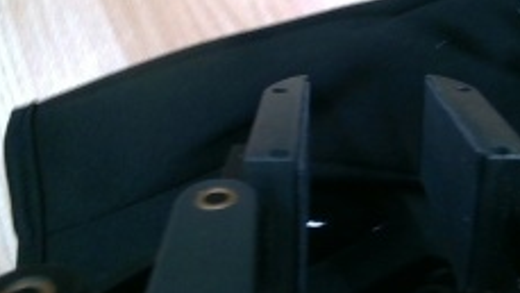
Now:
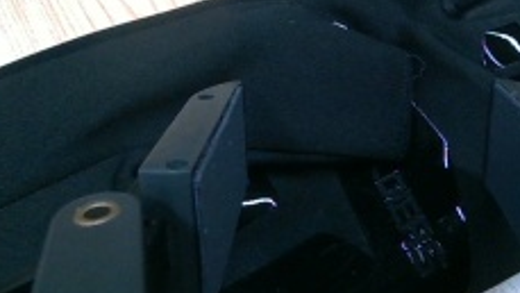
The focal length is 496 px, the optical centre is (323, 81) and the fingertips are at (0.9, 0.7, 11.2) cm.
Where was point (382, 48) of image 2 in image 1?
[494, 74]
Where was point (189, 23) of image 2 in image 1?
[300, 37]
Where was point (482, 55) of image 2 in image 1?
out of view
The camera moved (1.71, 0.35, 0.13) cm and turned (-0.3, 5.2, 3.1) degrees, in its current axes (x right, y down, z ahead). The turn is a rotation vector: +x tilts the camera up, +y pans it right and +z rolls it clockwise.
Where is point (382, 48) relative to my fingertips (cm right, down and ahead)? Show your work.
In image 1: (494, 74)
Lens distortion: small
With the camera's turn undone = (494, 74) rotated by (0.3, -5.2, -3.1) degrees = (444, 64)
Shift in x = 444 − 382 = 62 px
Pixels from centre = 444 − 323 = 121 px
Depth = (focal length × move right − pixels from centre × move ahead) / shift = (496 × 1.71 − 121 × 0.13) / 62 = (848.16 − 15.73) / 62 = 832.43 / 62 = 13.4 cm
Right of the camera = (x − centre x) × depth / focal length = (382 − 323) × 13.4 / 496 = 1.6 cm
Down from the camera = (y − centre y) × depth / focal length = (48 − 81) × 13.4 / 496 = -0.9 cm
From the fingertips = (right, down, depth) − fingertips = (1.6, -0.9, 13.4) − (0.9, 0.7, 11.2) = (0.7, -1.6, 2.2) cm
Between the fingers? no
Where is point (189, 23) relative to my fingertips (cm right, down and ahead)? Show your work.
In image 1: (300, 37)
Lens distortion: small
With the camera's turn undone = (300, 37) rotated by (0.3, -5.2, -3.1) degrees = (252, 37)
Shift in x = 252 − 189 = 63 px
Pixels from centre = 252 − 323 = -71 px
Depth = (focal length × move right − pixels from centre × move ahead) / shift = (496 × 1.71 − (-71) × 0.13) / 63 = (848.16 − (-9.23)) / 63 = 857.39 / 63 = 13.6 cm
Right of the camera = (x − centre x) × depth / focal length = (189 − 323) × 13.6 / 496 = -3.7 cm
Down from the camera = (y − centre y) × depth / focal length = (23 − 81) × 13.6 / 496 = -1.6 cm
From the fingertips = (right, down, depth) − fingertips = (-3.7, -1.6, 13.6) − (0.9, 0.7, 11.2) = (-4.6, -2.3, 2.4) cm
Between the fingers? no
